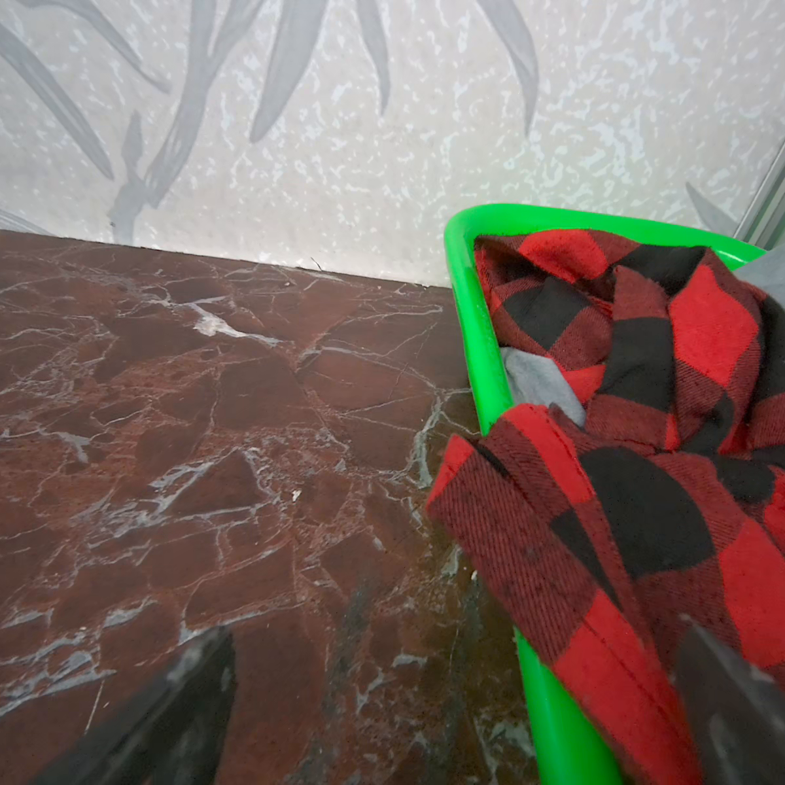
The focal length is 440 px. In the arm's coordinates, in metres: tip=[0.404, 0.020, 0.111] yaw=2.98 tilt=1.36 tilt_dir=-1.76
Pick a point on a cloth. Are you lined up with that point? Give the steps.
Cloth: at (699, 532)
Spot straight below the gripper: (413, 783)
Gap right in the image ≈ 0.082 m
Gap up in the image ≈ 0.042 m
Image right, in the arm's axes = (cos(yaw), sin(yaw)) = (cos(2.98), sin(2.98)) = (-0.987, 0.161)
Image up, in the arm's axes = (-sin(yaw), cos(yaw)) = (-0.161, -0.987)
Move = gap right · image right + gap up · image up = 0.082 · (-0.987, 0.161) + 0.042 · (-0.161, -0.987) = (-0.088, -0.028) m
New position = tip + move = (0.404, 0.020) + (-0.088, -0.028) = (0.316, -0.008) m
Length of the move = √((-0.088)² + (-0.028)²) = 0.092 m
Lined up (within 0.02 m)? 0.092 ≥ 0.02, so no
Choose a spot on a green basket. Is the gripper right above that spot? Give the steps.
Green basket: at (573, 753)
Spot straight below the gripper: (413, 783)
Gap right in the image ≈ 0.027 m
Gap up in the image ≈ -0.014 m, ignoring height (the point only appears above the landing spot because of the viewpoint)
Image right, in the arm's axes = (cos(yaw), sin(yaw)) = (cos(2.98), sin(2.98)) = (-0.987, 0.161)
Image up, in the arm's axes = (-sin(yaw), cos(yaw)) = (-0.161, -0.987)
Move = gap right · image right + gap up · image up = 0.027 · (-0.987, 0.161) + (-0.014) · (-0.161, -0.987) = (-0.024, 0.018) m
New position = tip + move = (0.404, 0.020) + (-0.024, 0.018) = (0.380, 0.038) m
Length of the move = √((-0.024)² + 0.018²) = 0.030 m
Lined up (within 0.02 m)? 0.030 ≥ 0.02, so no
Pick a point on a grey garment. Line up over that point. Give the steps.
Grey garment: at (538, 385)
Spot straight below the gripper: (413, 783)
Gap right in the image ≈ 0.044 m
Gap up in the image ≈ 0.119 m
Image right, in the arm's axes = (cos(yaw), sin(yaw)) = (cos(2.98), sin(2.98)) = (-0.987, 0.161)
Image up, in the arm's axes = (-sin(yaw), cos(yaw)) = (-0.161, -0.987)
Move = gap right · image right + gap up · image up = 0.044 · (-0.987, 0.161) + 0.119 · (-0.161, -0.987) = (-0.063, -0.110) m
New position = tip + move = (0.404, 0.020) + (-0.063, -0.110) = (0.341, -0.090) m
Length of the move = √((-0.063)² + (-0.110)²) = 0.127 m
Lined up before moving (within 0.02 m)? 0.127 ≥ 0.02, so no
